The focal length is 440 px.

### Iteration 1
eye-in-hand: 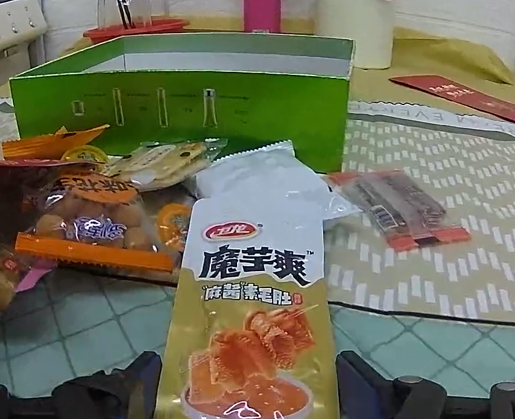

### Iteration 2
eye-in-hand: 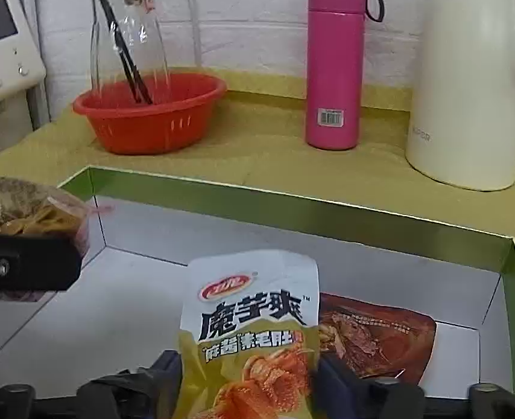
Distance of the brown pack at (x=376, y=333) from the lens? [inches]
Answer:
The brown pack at (x=376, y=333) has a depth from the camera of 9.1 in.
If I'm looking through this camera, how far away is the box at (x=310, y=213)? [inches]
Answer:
From where the picture was taken, the box at (x=310, y=213) is about 10.0 in away.
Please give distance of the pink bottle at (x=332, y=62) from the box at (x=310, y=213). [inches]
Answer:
The Euclidean distance from the pink bottle at (x=332, y=62) to the box at (x=310, y=213) measures 10.7 in.
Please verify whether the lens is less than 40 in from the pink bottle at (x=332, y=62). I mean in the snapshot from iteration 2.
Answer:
yes
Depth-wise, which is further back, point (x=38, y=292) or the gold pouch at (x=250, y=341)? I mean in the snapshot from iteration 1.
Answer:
Seen from the camera, of point (x=38, y=292) and the gold pouch at (x=250, y=341) the further one is point (x=38, y=292).
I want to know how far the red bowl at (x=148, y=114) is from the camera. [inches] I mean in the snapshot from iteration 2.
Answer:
Looking through the camera, the red bowl at (x=148, y=114) is about 18.0 in away.
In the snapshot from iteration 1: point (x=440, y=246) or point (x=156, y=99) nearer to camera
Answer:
Between point (x=440, y=246) and point (x=156, y=99), the one closer to the camera is point (x=440, y=246).
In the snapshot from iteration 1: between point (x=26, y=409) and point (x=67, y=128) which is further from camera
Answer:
From the camera's viewpoint, the farther of point (x=26, y=409) and point (x=67, y=128) is point (x=67, y=128).
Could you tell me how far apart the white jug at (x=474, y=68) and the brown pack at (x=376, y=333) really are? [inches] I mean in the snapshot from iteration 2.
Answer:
The white jug at (x=474, y=68) and the brown pack at (x=376, y=333) are 11.4 in apart.
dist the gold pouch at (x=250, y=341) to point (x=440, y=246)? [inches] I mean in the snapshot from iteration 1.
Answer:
The distance of the gold pouch at (x=250, y=341) from point (x=440, y=246) is about 5.7 in.
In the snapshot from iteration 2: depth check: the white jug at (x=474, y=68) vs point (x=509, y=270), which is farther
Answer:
Looking at the white jug at (x=474, y=68) and point (x=509, y=270), the one further back is the white jug at (x=474, y=68).
